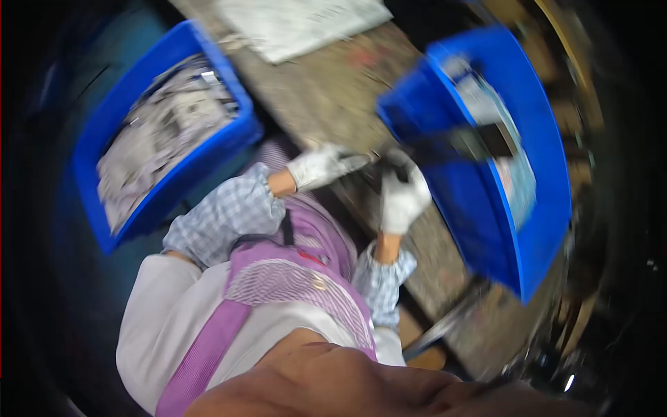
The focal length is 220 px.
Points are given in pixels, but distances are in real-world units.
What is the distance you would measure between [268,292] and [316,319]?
7.2cm

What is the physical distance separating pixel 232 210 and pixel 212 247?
0.221ft

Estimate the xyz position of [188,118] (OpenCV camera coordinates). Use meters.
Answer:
(-0.345, -0.227, 0.374)

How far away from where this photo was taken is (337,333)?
9.50 inches

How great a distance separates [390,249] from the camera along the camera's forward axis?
1.061 feet

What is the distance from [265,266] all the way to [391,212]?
0.184 metres

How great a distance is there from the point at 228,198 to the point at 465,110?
341 mm

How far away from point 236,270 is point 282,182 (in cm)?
13.5

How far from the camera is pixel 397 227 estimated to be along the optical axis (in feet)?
0.980

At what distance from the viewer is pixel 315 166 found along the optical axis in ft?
0.961

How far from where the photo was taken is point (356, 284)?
38.8 centimetres

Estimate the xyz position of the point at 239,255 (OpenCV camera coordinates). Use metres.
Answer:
(-0.136, 0.055, 0.276)

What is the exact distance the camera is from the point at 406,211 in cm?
28.1

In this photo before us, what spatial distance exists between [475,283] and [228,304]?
24.67 inches

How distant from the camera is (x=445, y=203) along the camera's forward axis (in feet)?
1.383

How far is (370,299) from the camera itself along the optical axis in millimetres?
385

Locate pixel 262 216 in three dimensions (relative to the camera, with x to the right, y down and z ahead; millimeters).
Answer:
(-103, 0, 285)

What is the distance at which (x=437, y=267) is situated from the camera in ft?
1.562
